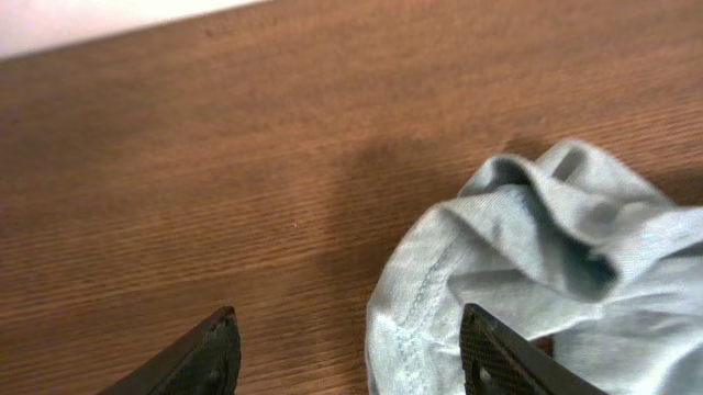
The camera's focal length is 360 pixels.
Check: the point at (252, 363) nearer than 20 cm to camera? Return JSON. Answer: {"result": true}
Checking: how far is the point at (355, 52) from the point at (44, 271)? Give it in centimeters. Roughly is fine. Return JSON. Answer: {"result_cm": 18}
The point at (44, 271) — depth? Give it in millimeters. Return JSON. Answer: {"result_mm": 158}
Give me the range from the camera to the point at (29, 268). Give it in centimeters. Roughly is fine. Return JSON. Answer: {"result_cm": 16}
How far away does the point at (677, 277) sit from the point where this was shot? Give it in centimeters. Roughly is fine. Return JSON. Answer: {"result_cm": 11}
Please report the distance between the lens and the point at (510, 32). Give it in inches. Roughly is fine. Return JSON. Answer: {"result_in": 7}
